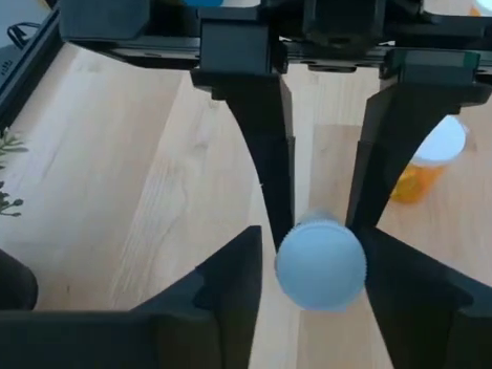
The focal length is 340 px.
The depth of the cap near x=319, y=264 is 0.098 m.
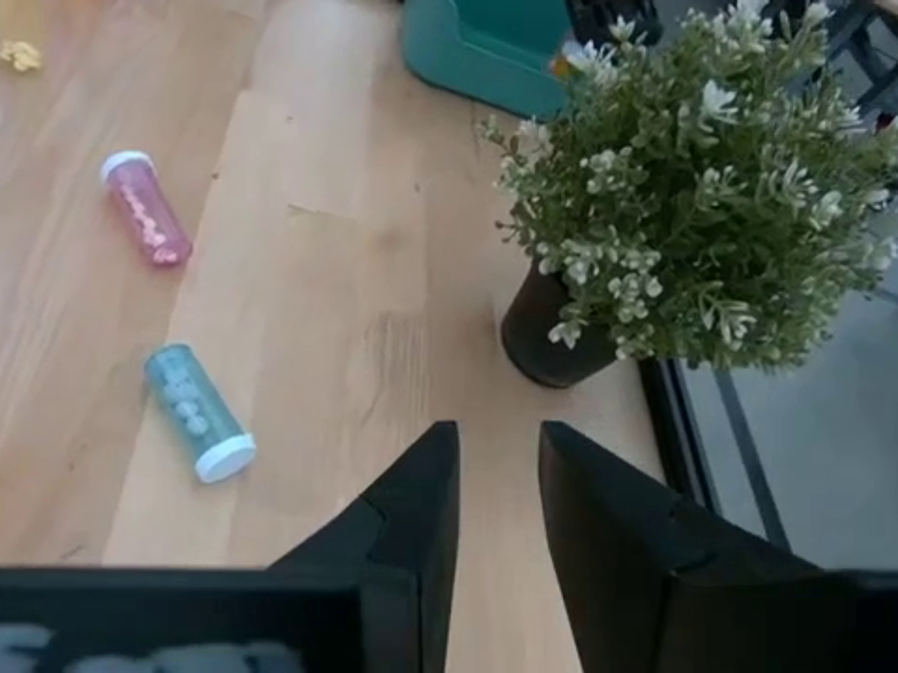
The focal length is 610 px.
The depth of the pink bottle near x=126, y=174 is 0.318 m.
